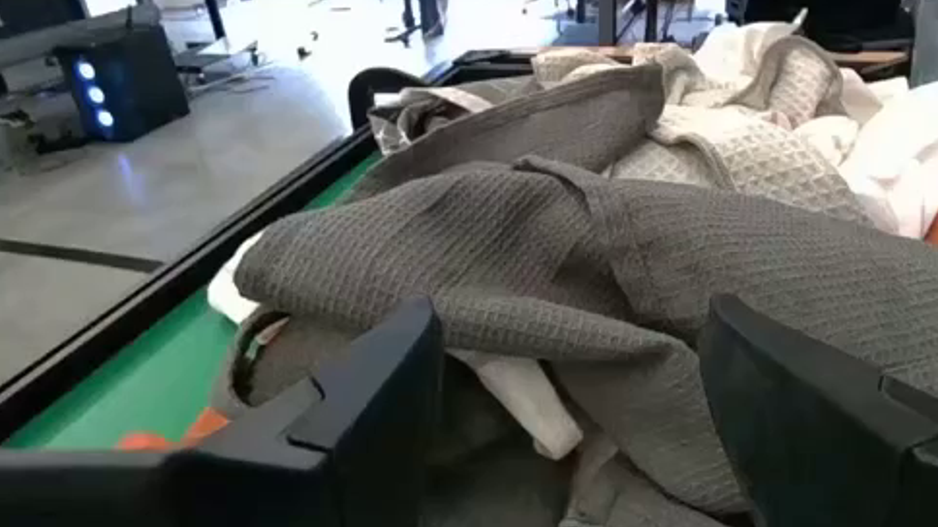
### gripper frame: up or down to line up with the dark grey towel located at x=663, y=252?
down

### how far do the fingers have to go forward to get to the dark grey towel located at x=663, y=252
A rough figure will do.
about 11cm

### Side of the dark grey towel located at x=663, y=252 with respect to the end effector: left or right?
right

